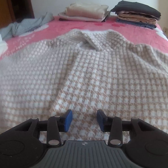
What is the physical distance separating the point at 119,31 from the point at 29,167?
19.03 inches

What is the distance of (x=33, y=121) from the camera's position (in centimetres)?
8.0

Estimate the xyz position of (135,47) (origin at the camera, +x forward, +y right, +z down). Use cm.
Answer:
(25.4, 14.2, -10.2)

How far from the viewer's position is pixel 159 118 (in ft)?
0.420

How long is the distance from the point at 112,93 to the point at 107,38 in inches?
8.19

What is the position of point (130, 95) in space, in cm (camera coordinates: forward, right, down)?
(16.7, 7.9, 2.0)

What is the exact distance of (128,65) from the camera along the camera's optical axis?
0.720 feet

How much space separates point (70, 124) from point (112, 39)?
267 mm

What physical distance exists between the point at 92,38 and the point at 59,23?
36.1cm

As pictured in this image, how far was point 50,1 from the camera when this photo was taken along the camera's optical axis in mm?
1246

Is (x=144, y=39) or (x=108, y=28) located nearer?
(x=144, y=39)

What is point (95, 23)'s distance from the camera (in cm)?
49.4

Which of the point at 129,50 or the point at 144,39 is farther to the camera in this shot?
the point at 144,39

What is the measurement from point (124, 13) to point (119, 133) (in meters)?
0.593

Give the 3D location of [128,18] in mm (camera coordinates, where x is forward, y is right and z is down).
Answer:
(458, 242, -357)

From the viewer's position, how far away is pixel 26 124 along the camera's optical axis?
0.244 feet

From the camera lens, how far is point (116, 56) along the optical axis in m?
0.248

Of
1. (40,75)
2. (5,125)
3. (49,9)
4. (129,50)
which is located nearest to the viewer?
(5,125)

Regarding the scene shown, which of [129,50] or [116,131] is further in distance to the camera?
[129,50]

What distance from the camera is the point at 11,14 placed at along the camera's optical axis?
1.596 m

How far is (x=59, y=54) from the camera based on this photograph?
266 mm

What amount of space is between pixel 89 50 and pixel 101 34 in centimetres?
10.3

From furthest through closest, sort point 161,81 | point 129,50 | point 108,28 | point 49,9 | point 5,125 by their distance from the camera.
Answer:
1. point 49,9
2. point 108,28
3. point 129,50
4. point 161,81
5. point 5,125
